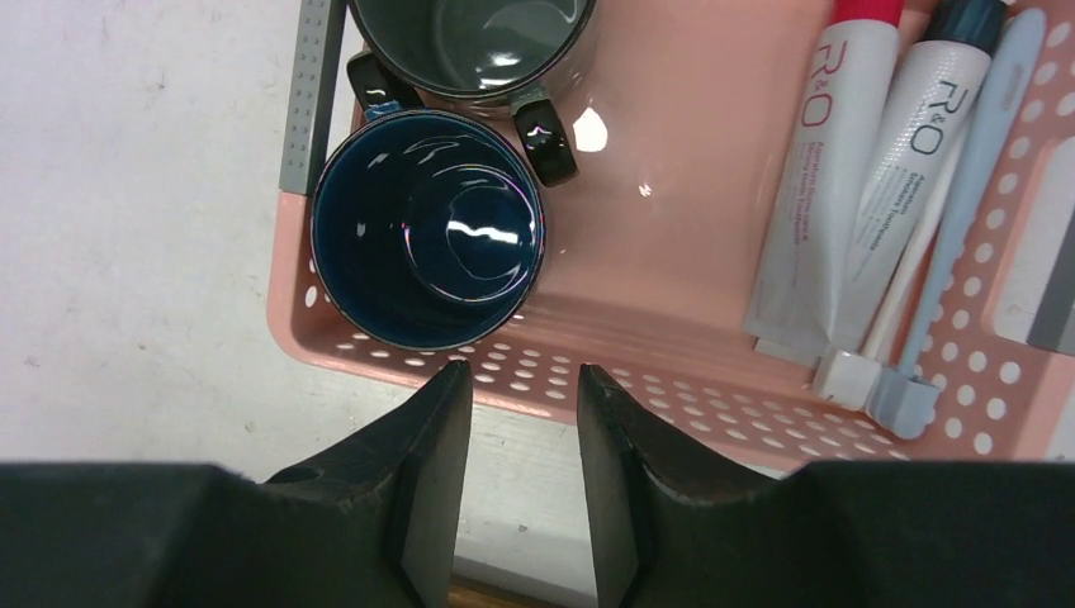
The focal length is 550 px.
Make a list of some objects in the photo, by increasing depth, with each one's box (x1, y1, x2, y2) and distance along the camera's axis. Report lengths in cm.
light blue toothbrush: [866, 9, 1046, 440]; 23.8 cm
dark glass mug: [350, 0, 597, 186]; 26.3 cm
pink plastic basket: [269, 0, 1075, 470]; 26.8 cm
dark blue cup: [311, 53, 545, 351]; 27.0 cm

